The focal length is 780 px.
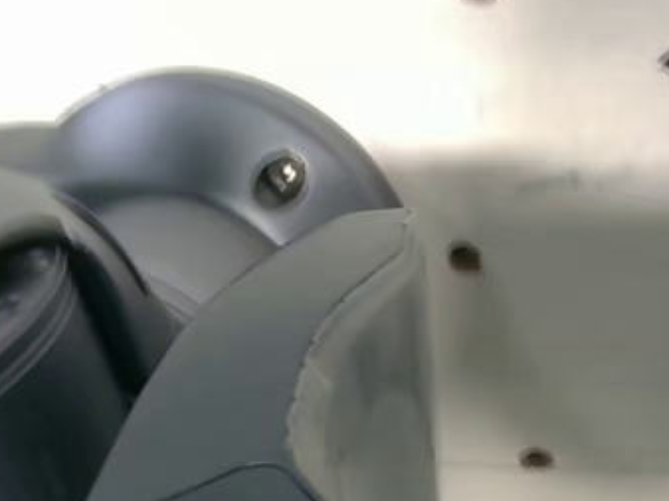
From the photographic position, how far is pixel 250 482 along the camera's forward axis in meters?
0.07

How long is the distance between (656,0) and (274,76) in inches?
3.33

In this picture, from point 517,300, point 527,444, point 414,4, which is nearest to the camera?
point 414,4

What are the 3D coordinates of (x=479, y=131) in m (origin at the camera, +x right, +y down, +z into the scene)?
(0.033, -0.027, 0.175)

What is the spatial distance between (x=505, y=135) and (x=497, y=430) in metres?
0.09

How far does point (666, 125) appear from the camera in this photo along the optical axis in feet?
0.53

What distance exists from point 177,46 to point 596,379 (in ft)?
0.44

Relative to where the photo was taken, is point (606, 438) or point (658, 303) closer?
point (658, 303)

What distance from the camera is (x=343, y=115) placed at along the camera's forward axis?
0.599 ft

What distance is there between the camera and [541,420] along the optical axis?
0.21 meters

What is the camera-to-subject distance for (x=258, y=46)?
0.18 meters

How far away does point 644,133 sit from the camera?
0.538 ft

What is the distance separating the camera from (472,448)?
0.23 meters

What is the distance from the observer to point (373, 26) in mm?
170

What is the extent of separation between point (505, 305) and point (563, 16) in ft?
0.24

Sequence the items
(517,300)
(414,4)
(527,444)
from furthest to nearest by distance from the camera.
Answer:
(527,444) > (517,300) > (414,4)

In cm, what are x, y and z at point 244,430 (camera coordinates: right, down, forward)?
(-0.9, 1.8, 7.9)

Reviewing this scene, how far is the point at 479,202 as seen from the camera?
0.604 ft

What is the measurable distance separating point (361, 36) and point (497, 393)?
4.06 inches

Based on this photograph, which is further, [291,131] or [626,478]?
[626,478]

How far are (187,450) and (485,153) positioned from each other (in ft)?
0.39

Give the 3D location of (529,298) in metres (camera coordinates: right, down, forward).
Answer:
(0.050, 0.012, 0.193)
